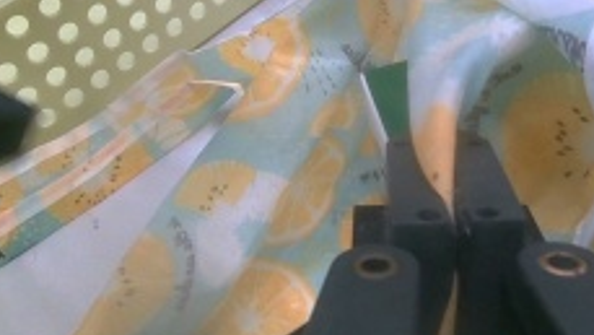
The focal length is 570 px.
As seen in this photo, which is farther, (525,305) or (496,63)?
(496,63)

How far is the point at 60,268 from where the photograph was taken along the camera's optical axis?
0.253m

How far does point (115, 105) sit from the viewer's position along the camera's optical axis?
0.960 feet

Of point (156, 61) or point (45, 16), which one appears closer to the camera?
point (45, 16)

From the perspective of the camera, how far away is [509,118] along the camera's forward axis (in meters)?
0.128

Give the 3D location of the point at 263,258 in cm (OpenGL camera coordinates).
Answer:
(-1.1, -3.3, -20.9)

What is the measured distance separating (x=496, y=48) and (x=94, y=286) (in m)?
0.191

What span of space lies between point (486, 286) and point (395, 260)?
17 mm

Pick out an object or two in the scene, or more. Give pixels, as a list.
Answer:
- box (392,92)

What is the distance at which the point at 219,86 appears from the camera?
0.921 feet

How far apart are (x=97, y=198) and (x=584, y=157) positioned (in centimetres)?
21.5

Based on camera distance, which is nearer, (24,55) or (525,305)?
(525,305)

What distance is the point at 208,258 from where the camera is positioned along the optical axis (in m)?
0.210

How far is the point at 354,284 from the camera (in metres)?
0.067

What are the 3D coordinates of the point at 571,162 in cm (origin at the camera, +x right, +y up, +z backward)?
(6.3, 0.1, -12.2)

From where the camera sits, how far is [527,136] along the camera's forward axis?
0.418 feet

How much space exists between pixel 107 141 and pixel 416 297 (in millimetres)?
241

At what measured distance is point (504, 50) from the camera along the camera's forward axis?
0.119 m
